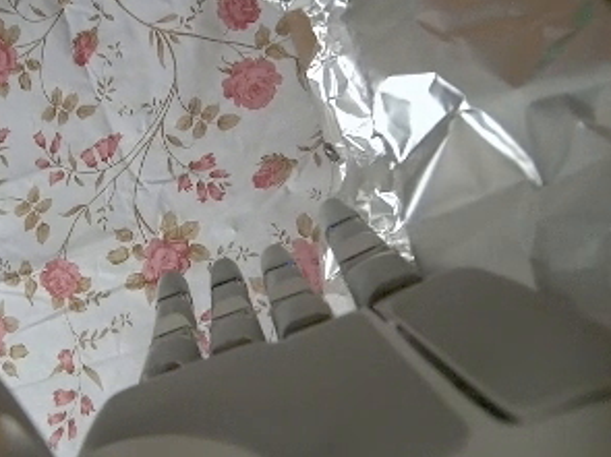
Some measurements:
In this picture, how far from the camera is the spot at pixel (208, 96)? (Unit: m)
0.534
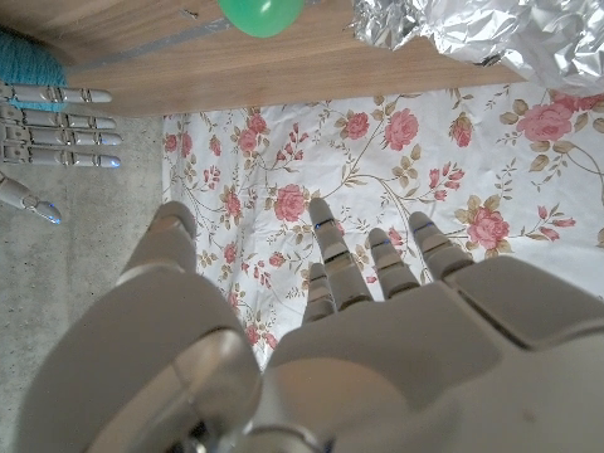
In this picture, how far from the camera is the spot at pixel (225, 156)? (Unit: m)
0.756
